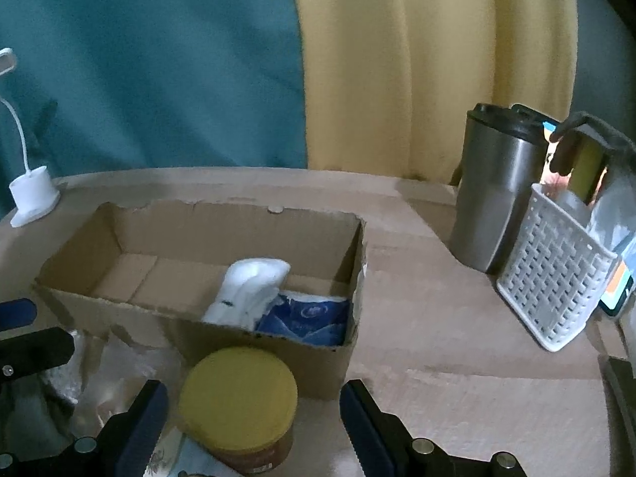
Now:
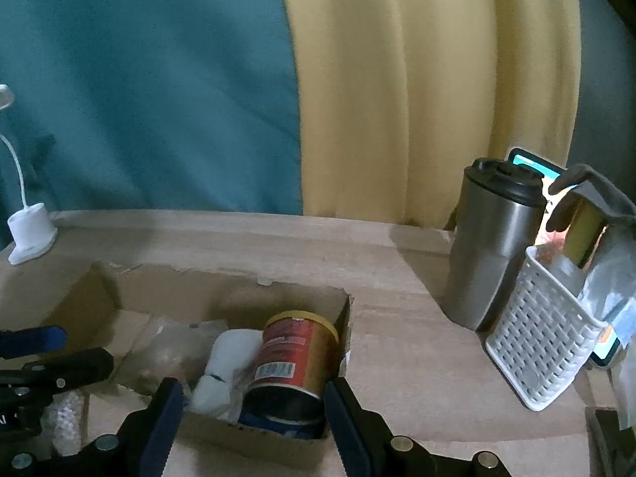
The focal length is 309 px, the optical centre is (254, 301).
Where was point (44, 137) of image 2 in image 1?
[47, 103]
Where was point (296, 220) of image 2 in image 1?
[303, 173]
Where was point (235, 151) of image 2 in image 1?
[240, 107]
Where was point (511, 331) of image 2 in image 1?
[522, 268]
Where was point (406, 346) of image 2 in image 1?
[418, 283]
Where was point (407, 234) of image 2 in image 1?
[412, 187]
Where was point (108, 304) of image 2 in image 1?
[113, 249]
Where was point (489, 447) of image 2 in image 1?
[509, 382]
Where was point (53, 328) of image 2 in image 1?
moved
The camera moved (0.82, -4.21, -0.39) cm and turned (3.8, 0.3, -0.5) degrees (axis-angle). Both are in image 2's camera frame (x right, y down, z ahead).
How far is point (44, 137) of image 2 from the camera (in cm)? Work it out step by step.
Match in image 1: (47, 103)
Lens distortion: too large to triangulate
Depth by eye ≈ 44.1 cm
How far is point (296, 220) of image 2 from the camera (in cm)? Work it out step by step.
Match in image 1: (303, 173)
Lens distortion: too large to triangulate
Depth by eye ≈ 47.6 cm
